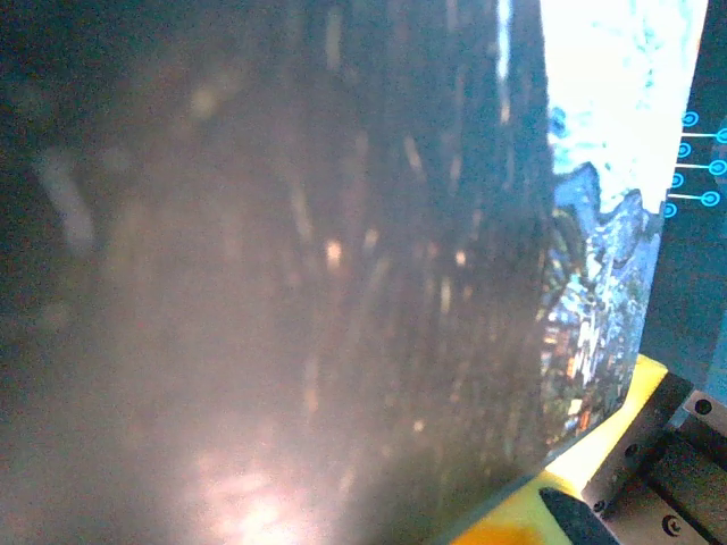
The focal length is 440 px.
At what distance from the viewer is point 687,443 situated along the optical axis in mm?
158

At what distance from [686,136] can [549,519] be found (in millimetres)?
637

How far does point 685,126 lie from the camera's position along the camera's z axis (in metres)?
0.54

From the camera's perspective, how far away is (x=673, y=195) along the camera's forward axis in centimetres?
54.3

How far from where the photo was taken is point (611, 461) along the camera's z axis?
6.20 inches

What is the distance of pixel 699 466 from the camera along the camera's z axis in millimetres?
151

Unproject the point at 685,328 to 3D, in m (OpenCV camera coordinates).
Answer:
(0.398, 0.070, 0.541)

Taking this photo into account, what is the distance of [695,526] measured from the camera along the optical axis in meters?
0.14

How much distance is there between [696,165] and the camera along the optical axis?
52.9 cm

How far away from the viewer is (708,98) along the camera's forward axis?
1.709ft

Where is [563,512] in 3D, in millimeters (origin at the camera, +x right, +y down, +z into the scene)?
(26, 31, 56)

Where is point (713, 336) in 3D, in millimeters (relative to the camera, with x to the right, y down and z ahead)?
(422, 78, 526)

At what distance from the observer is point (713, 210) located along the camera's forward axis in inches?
20.53
